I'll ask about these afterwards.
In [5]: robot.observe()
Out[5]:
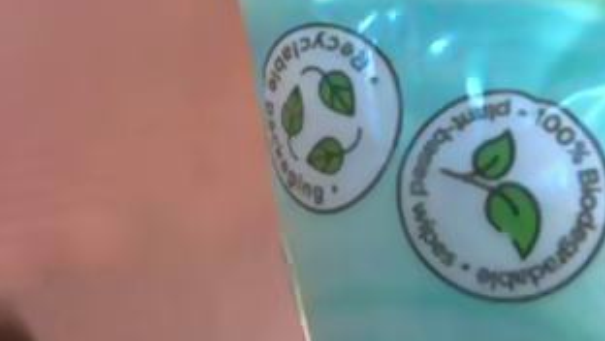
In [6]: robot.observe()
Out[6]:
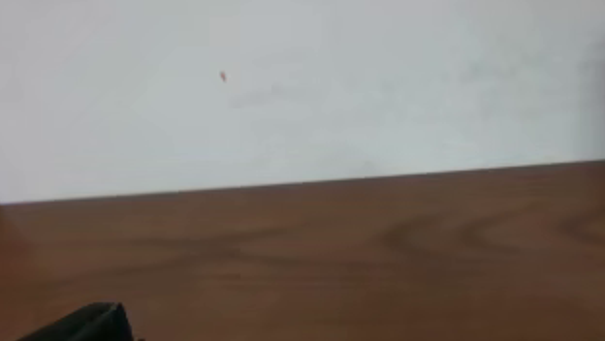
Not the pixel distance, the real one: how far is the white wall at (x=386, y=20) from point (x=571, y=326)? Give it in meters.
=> 0.351
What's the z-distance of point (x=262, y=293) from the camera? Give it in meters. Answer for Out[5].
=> 0.353
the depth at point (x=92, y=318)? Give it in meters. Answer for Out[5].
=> 0.373
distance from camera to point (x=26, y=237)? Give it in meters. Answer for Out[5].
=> 0.384
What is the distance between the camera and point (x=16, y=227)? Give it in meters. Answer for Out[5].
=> 0.385
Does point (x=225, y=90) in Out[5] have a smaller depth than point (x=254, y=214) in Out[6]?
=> Yes.
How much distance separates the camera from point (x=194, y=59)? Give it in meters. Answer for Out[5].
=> 0.369
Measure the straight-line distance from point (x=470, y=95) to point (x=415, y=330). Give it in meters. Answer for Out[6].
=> 0.256
